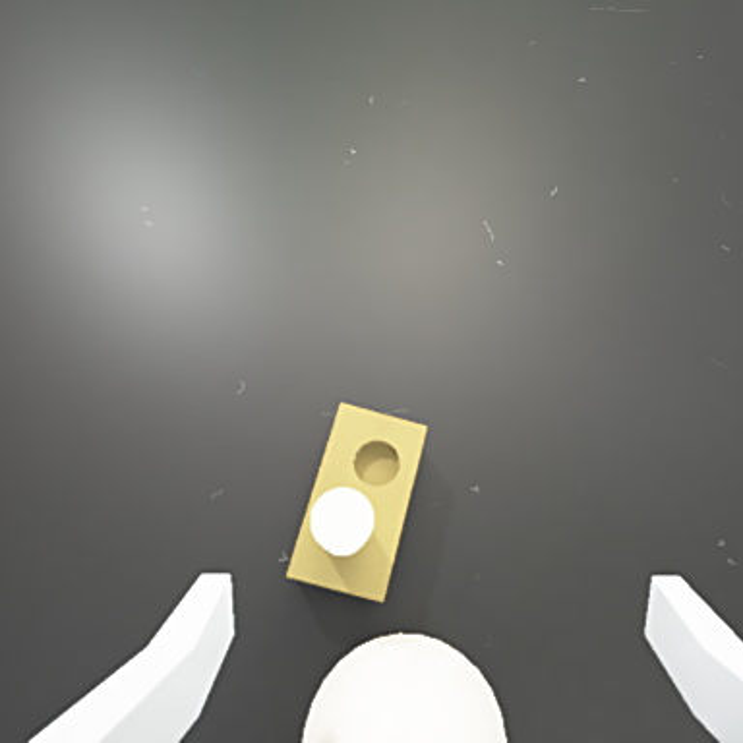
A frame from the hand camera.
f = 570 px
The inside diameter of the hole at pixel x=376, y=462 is 0.7 inches.
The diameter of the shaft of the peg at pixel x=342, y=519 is 0.7 inches.
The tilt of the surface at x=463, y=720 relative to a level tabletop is 37 deg.
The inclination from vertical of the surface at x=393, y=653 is 23 deg.
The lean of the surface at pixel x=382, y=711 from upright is 55 deg.
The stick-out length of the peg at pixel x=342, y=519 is 1.7 inches.
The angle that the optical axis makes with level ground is 71 deg.
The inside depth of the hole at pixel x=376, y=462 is 0.3 inches.
